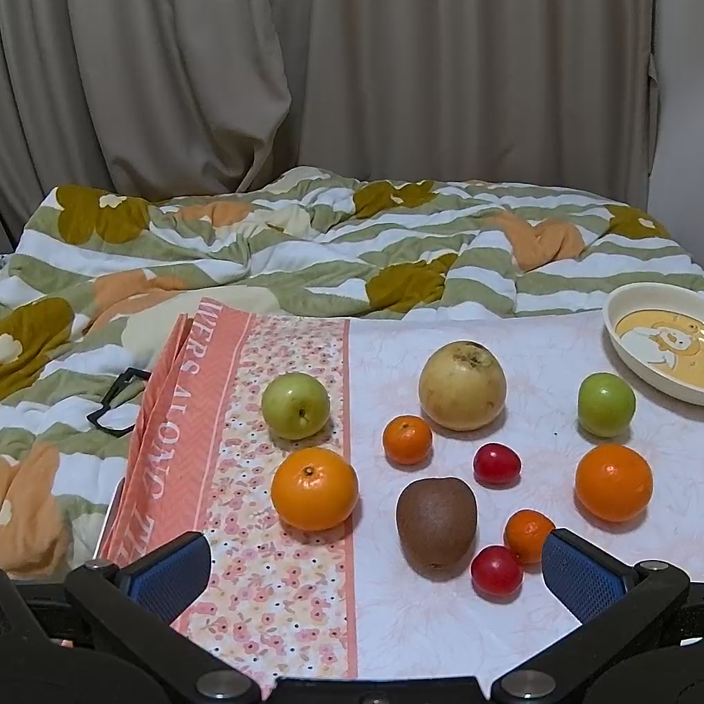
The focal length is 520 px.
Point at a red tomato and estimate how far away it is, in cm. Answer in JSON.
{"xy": [497, 465], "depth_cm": 36.3}
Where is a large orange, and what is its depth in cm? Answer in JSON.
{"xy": [312, 484], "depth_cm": 33.0}
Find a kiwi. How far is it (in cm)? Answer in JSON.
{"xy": [435, 511], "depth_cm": 31.8}
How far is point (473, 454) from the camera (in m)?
0.398
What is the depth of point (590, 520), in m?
0.345
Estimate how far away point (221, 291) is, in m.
0.864
